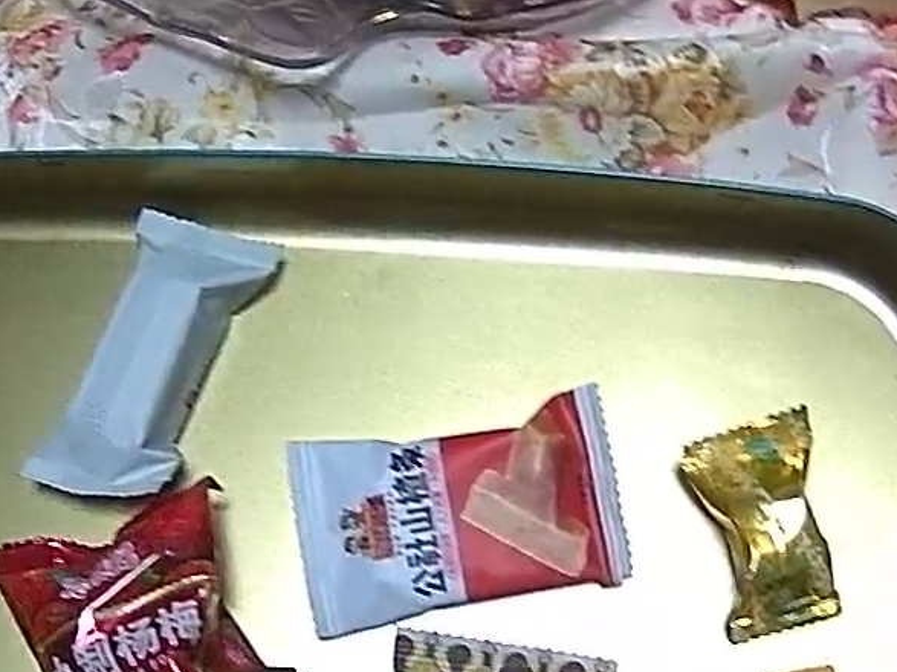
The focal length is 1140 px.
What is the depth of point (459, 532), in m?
0.264
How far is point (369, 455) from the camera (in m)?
0.271
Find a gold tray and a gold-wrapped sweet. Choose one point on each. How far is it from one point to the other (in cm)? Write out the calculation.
Gold tray: pixel (433, 298), depth ≈ 29.1 cm
Gold-wrapped sweet: pixel (748, 477), depth ≈ 26.1 cm
Offset across the image ≈ 8.6 cm
Depth offset = 29.1 - 26.1 = 3.0 cm
Distance = sqrt(offset across the image^2 + depth offset^2) = sqrt(8.6^2 + 3.0^2) = 9.1 cm
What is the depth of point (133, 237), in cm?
30.2
